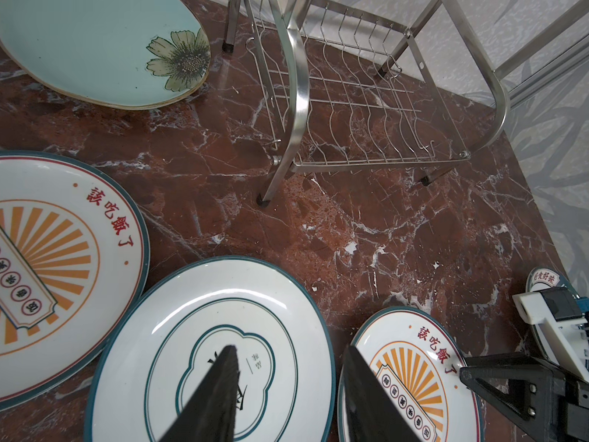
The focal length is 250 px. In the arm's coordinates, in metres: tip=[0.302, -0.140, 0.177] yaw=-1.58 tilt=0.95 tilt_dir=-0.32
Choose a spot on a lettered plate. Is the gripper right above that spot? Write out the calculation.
Lettered plate: pixel (46, 238)
Where the gripper would land: (221, 349)
Gap right in the image ≈ -0.153 m
Gap up in the image ≈ 0.082 m
Image right, in the arm's axes = (cos(yaw), sin(yaw)) = (cos(-1.58), sin(-1.58)) = (-0.009, -1.000)
Image up, in the arm's axes = (-sin(yaw), cos(yaw)) = (1.000, -0.009)
Move = gap right × image right + gap up × image up = -0.153 × (-0.009, -1.000) + 0.082 × (1.000, -0.009) = (0.083, 0.152) m
Target = tip + move = (0.302, -0.140) + (0.083, 0.152) = (0.385, 0.012) m
Length of the move = √(0.083² + 0.152²) = 0.173 m
Lined up (within 0.02 m)? 0.173 ≥ 0.02, so no
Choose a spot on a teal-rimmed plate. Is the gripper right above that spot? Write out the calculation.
Teal-rimmed plate: pixel (409, 350)
Where the gripper would land: (221, 349)
Gap right in the image ≈ 0.232 m
Gap up in the image ≈ -0.005 m
Image right, in the arm's axes = (cos(yaw), sin(yaw)) = (cos(-1.58), sin(-1.58)) = (-0.009, -1.000)
Image up, in the arm's axes = (-sin(yaw), cos(yaw)) = (1.000, -0.009)
Move = gap right × image right + gap up × image up = 0.232 × (-0.009, -1.000) + (-0.005) × (1.000, -0.009) = (-0.007, -0.232) m
Target = tip + move = (0.302, -0.140) + (-0.007, -0.232) = (0.295, -0.372) m
Length of the move = √((-0.007)² + (-0.232)²) = 0.232 m
Lined up (within 0.02 m)? 0.232 ≥ 0.02, so no
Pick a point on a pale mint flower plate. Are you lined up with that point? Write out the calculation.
Pale mint flower plate: pixel (122, 54)
Where the gripper would land: (221, 349)
Gap right in the image ≈ -0.147 m
Gap up in the image ≈ 0.292 m
Image right, in the arm's axes = (cos(yaw), sin(yaw)) = (cos(-1.58), sin(-1.58)) = (-0.009, -1.000)
Image up, in the arm's axes = (-sin(yaw), cos(yaw)) = (1.000, -0.009)
Move = gap right × image right + gap up × image up = -0.147 × (-0.009, -1.000) + 0.292 × (1.000, -0.009) = (0.293, 0.144) m
Target = tip + move = (0.302, -0.140) + (0.293, 0.144) = (0.595, 0.004) m
Length of the move = √(0.293² + 0.144²) = 0.326 m
Lined up (within 0.02 m)? 0.326 ≥ 0.02, so no
